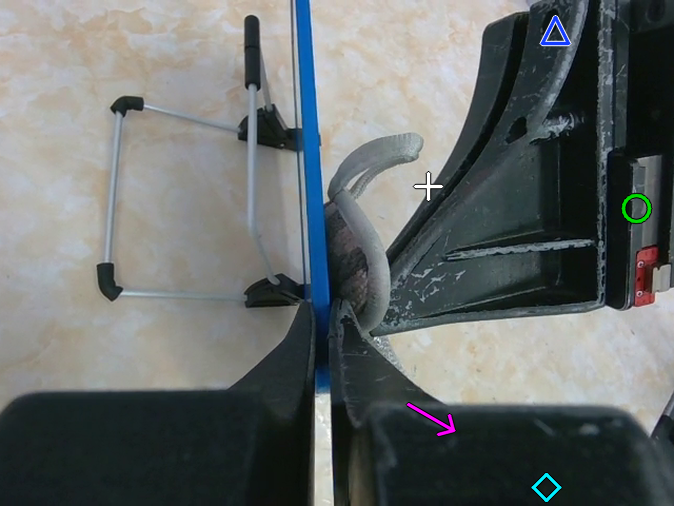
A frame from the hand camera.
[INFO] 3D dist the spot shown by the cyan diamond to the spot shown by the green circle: 137 millimeters
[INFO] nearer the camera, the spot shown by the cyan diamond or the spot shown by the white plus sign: the spot shown by the cyan diamond
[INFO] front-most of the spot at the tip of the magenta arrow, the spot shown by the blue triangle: the spot at the tip of the magenta arrow
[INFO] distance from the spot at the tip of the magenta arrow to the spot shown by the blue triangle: 143 millimeters
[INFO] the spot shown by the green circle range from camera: 139 millimeters
